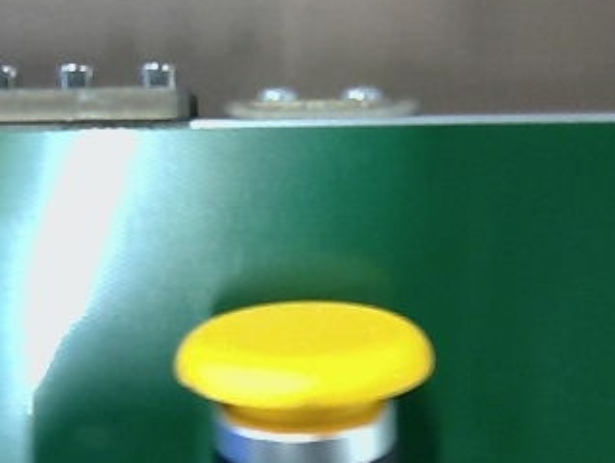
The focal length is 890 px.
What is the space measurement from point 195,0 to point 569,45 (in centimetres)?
9.0

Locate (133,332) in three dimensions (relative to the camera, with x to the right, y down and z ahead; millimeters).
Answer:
(-32, 18, 161)

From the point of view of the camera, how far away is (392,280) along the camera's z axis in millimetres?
162

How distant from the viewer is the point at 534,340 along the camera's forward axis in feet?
0.541

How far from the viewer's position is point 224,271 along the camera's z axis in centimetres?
16.0

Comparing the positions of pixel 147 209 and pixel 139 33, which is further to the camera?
pixel 139 33

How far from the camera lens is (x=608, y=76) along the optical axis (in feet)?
0.743

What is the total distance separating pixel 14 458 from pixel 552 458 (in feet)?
0.330

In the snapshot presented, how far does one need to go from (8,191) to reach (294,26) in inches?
3.65

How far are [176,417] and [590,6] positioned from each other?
0.459ft

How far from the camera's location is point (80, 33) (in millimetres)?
220

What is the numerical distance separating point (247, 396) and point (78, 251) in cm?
4.3

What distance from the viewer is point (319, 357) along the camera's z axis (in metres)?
0.143

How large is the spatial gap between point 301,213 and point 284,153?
11 millimetres

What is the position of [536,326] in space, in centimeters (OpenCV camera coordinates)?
(4.1, 1.7, 16.5)

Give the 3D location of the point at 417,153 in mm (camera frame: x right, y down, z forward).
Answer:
(19, -13, 159)

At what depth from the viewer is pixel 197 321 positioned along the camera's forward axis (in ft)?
0.529

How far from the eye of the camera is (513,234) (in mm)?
162

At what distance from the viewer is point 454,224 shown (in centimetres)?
16.1

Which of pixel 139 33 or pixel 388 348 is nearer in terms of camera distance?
pixel 388 348
